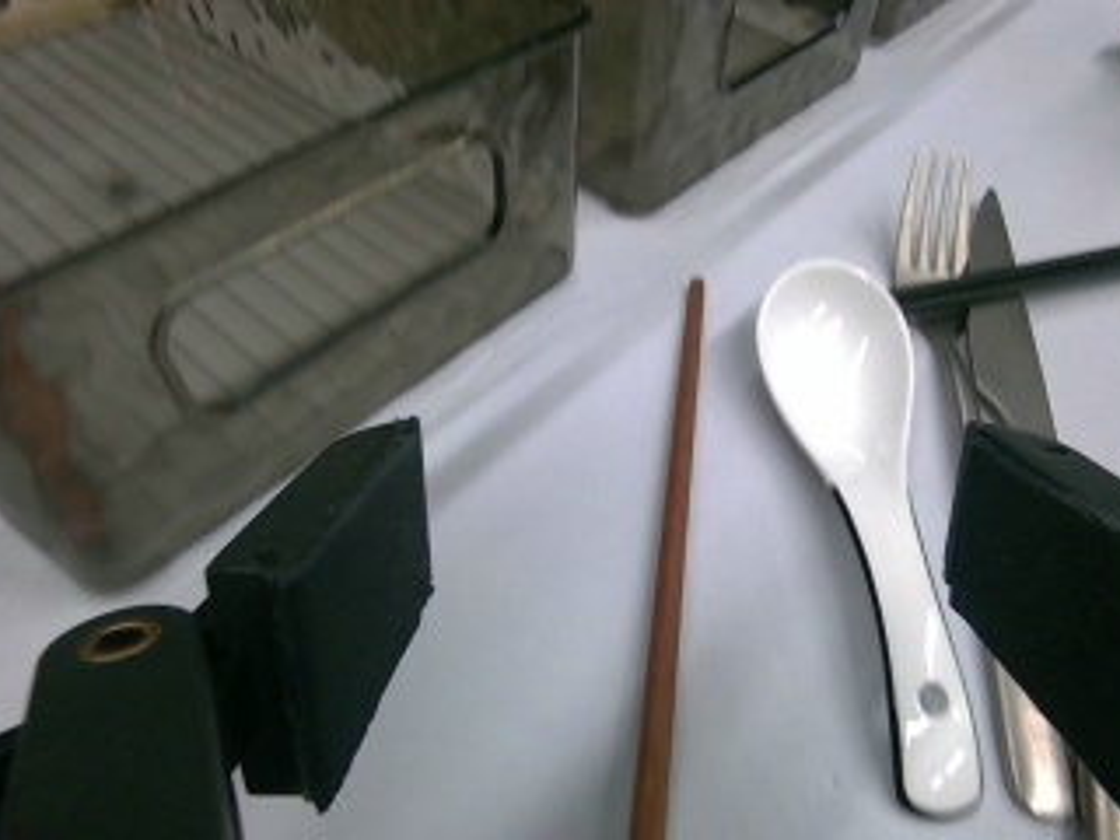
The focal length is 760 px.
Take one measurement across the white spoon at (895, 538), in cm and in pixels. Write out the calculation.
Physical size ≈ 13.1 cm
Endpoints: (807, 265), (979, 794)
Size in the image = √((979 − 807)² + (794 − 265)²) = 556 px
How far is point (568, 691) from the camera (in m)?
0.155
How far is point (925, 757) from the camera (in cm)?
14.5
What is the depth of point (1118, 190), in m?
0.284
